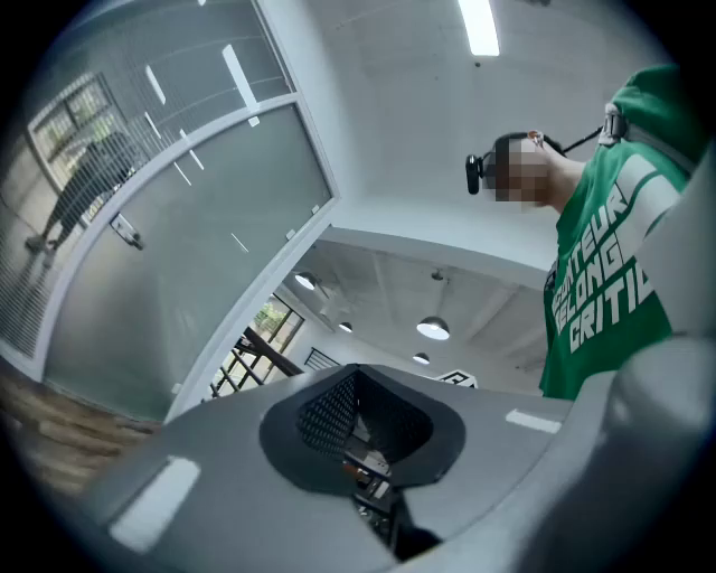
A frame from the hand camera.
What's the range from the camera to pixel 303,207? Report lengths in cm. 127.9 centimeters
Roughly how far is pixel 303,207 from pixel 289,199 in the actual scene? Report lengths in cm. 15.6 centimeters
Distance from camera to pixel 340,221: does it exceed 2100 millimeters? nope
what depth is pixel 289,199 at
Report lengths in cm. 114.1 centimeters
